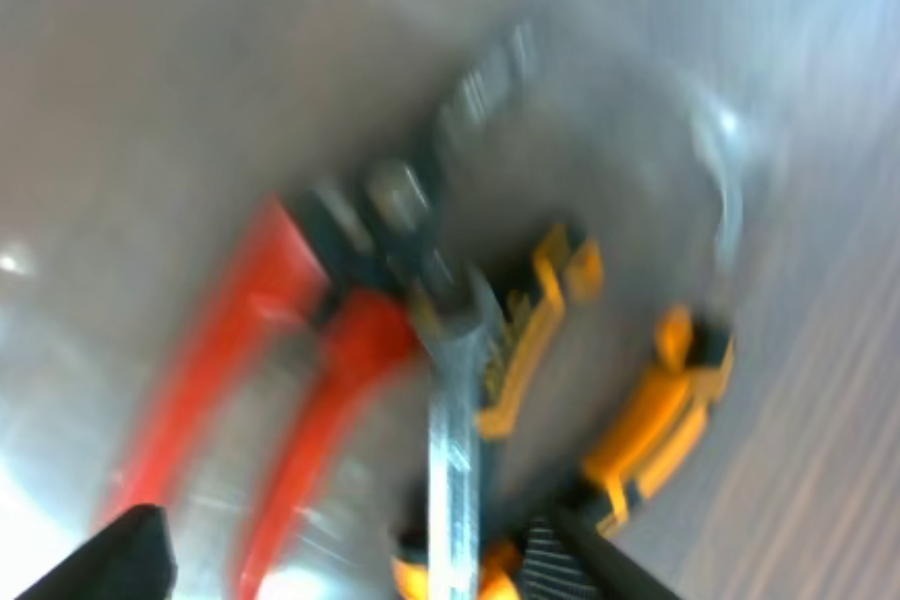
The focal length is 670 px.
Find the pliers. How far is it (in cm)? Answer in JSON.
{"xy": [338, 255], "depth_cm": 16.3}
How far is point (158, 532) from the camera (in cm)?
9.1
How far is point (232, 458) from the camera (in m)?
0.177
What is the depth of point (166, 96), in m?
0.168
